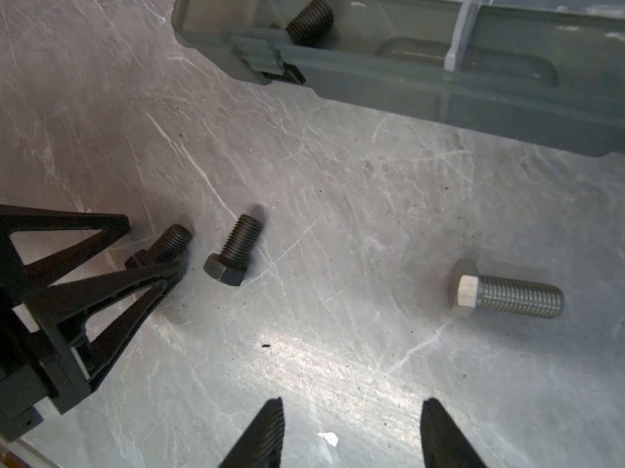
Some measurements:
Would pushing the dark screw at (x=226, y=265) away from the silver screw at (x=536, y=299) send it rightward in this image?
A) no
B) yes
A

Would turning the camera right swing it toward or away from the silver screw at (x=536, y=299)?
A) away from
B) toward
B

